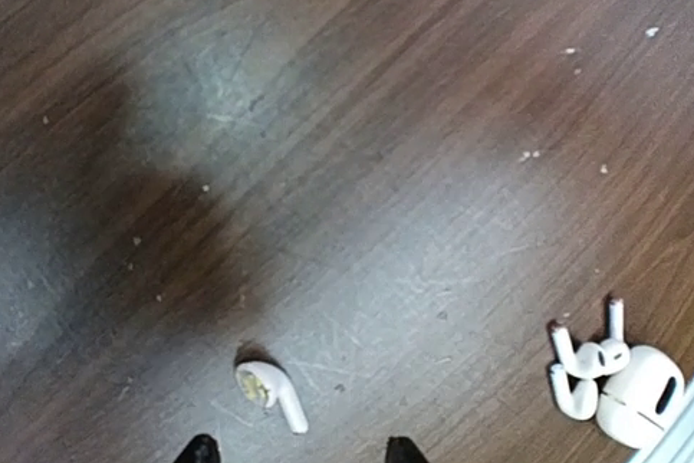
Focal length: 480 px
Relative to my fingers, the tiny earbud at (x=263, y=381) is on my left.
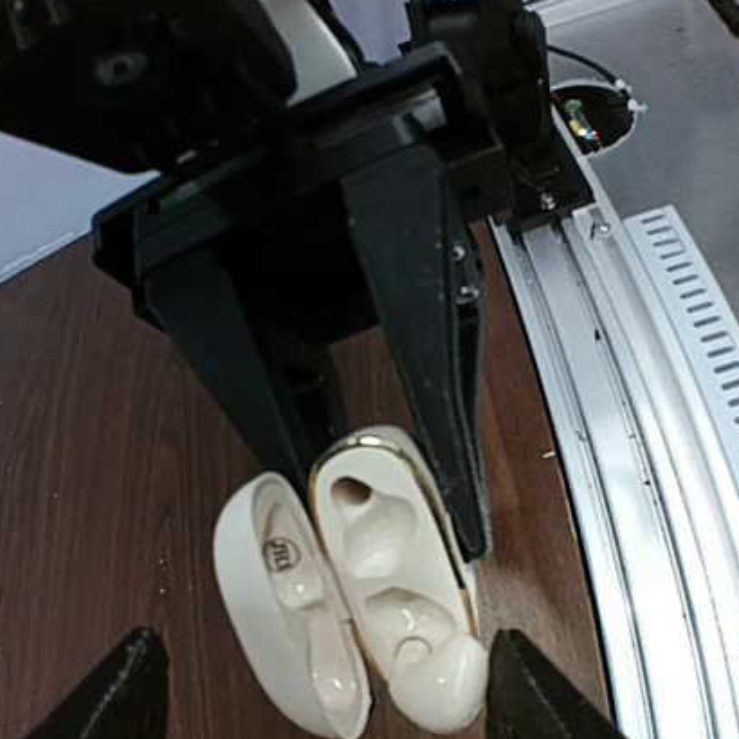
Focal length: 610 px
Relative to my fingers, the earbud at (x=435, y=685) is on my right.
